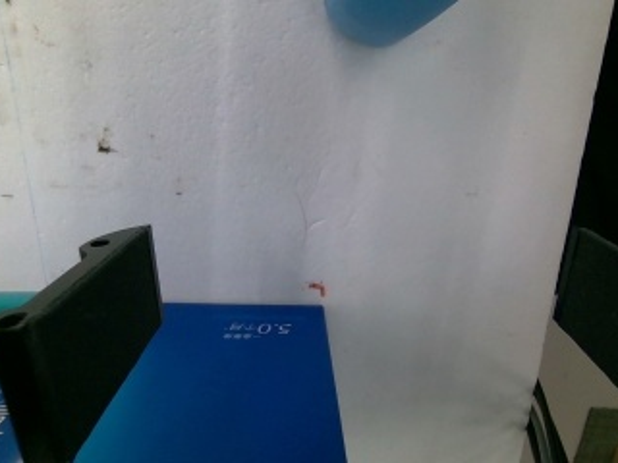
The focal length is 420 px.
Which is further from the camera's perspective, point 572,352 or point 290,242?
point 572,352

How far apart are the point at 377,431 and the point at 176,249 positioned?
17.4 centimetres

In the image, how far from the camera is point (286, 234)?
0.765 feet

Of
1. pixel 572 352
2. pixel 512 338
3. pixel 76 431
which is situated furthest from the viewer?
pixel 572 352

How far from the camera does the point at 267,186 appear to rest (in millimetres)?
225

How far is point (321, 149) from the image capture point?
221 millimetres

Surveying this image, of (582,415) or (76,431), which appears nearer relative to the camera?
(76,431)

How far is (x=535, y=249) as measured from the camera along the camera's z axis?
0.243m

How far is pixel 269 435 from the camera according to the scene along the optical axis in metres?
0.148

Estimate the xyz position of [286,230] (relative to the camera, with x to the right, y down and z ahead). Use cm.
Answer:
(-1.2, 0.0, 23.3)

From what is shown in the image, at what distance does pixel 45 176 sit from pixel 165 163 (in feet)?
0.203

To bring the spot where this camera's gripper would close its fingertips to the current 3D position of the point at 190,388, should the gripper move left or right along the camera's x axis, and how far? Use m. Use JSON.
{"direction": "left", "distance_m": 0.061}

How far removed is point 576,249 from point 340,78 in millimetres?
154

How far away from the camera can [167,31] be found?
202 millimetres

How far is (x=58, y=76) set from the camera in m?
0.206

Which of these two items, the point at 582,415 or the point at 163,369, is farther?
the point at 582,415

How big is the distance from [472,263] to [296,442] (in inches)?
5.92

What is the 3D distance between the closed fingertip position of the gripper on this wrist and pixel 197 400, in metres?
0.096

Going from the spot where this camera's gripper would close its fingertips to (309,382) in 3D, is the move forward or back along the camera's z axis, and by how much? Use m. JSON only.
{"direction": "forward", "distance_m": 0.063}

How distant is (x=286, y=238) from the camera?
0.234 m

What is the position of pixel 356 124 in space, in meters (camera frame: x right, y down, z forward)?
(0.025, -0.056, 0.218)

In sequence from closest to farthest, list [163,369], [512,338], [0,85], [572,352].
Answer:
[163,369], [0,85], [512,338], [572,352]

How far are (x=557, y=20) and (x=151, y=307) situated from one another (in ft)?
0.767

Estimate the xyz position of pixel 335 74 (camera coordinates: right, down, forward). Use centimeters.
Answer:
(1.3, -7.9, 21.1)

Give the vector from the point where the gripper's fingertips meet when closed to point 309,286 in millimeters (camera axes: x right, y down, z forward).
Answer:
(-12, 24, 129)

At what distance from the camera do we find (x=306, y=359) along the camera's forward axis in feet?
0.628

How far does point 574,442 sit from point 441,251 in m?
1.191
